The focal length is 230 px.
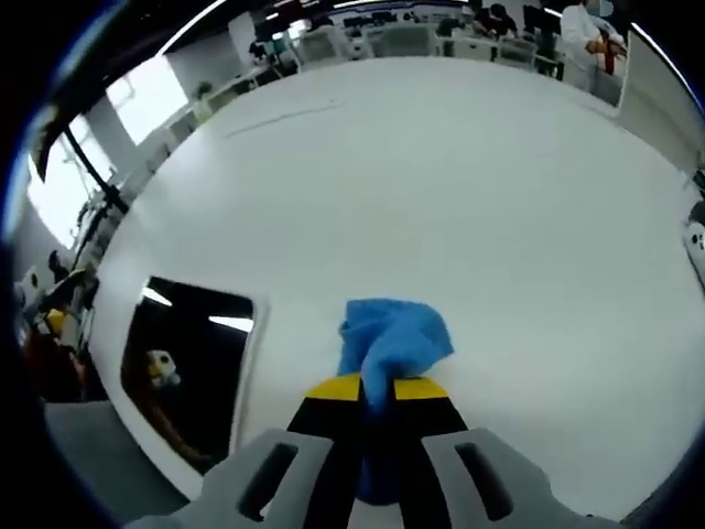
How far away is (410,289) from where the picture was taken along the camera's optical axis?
0.482ft

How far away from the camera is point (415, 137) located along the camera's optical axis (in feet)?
0.783

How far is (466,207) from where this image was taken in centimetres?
17.2

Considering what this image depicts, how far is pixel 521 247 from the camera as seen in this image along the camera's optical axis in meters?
0.145

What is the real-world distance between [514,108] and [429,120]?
192 mm

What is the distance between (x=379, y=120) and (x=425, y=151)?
10.9 cm

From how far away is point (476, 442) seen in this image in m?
0.048

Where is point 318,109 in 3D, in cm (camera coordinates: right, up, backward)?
(-8.5, 29.4, -35.0)

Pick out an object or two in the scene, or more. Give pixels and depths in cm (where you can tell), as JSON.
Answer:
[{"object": "white table", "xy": [440, 198], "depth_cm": 18.2}, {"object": "blue cloth", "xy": [391, 341], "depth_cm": 9.5}, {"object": "mirror", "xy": [187, 364]}]

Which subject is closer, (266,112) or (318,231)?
(318,231)

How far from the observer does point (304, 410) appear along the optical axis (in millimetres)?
68

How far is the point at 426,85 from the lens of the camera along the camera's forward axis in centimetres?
35.2

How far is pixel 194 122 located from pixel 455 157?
501.7cm

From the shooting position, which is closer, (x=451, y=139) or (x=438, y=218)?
(x=438, y=218)

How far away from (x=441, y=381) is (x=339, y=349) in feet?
0.207

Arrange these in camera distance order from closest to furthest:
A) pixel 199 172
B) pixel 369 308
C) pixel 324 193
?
pixel 369 308, pixel 324 193, pixel 199 172

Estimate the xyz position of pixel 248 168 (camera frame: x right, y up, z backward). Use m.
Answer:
(-0.167, 0.145, -0.281)

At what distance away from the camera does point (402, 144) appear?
0.764ft
